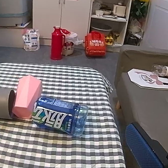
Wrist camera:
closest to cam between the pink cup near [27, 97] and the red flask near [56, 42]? the pink cup
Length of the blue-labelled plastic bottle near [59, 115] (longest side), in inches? roughly 4.3 inches
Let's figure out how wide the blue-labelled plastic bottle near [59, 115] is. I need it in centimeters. roughly 6.3 centimeters
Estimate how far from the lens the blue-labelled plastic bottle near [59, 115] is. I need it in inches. roughly 11.8 inches
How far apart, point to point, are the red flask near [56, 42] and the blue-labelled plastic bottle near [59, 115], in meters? roughly 1.360 meters
